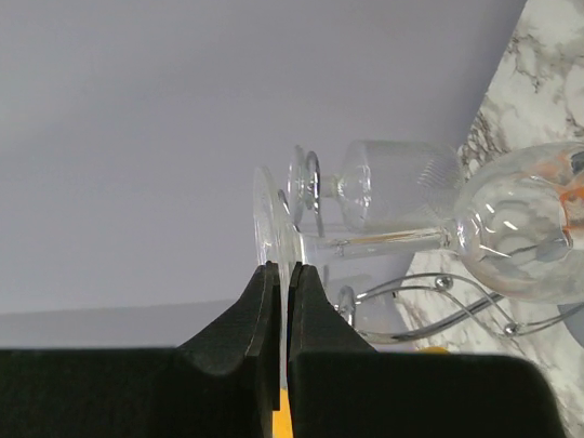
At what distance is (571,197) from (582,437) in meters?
0.419

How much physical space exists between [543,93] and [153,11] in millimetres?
477

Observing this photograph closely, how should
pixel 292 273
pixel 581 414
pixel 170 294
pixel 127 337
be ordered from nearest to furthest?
pixel 292 273, pixel 581 414, pixel 127 337, pixel 170 294

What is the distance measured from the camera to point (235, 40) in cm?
53.6

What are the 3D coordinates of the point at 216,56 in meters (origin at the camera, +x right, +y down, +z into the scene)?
(-0.096, -0.207, 0.546)

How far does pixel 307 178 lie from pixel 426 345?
60.3 centimetres

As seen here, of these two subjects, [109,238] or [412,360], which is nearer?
[412,360]

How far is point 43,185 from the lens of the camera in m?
0.619

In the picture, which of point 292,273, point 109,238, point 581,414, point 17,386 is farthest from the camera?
point 109,238

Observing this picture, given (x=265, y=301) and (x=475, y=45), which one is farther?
(x=475, y=45)

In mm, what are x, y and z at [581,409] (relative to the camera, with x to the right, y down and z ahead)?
(321, 211, 451)

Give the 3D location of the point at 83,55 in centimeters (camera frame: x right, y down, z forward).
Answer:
(-24.9, -19.6, 51.5)

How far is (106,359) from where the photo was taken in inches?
1.34

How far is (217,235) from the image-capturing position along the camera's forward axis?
738 millimetres

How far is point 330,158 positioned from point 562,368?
1.387ft

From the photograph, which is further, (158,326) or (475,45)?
(158,326)

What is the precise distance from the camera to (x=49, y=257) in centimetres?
70.3

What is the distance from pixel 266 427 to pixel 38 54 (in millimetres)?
568

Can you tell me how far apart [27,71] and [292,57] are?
32.3 cm

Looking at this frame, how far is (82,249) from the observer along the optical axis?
27.74 inches

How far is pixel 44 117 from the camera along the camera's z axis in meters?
0.554

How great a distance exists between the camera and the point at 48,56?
50.9 centimetres

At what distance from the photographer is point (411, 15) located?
55.4 centimetres
